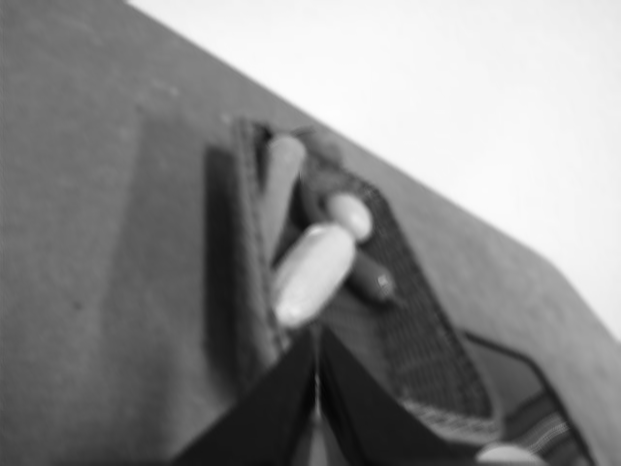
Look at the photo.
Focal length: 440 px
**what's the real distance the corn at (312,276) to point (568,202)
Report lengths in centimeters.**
96 cm

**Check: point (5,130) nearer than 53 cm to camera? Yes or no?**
Yes

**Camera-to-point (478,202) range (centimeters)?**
99 cm

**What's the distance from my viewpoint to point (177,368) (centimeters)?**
25 cm

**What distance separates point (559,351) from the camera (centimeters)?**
68 cm

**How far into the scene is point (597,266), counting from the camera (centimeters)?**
123 cm

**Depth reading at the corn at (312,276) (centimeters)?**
30 cm

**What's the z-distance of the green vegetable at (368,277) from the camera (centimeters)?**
38 cm

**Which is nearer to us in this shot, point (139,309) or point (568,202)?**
Point (139,309)

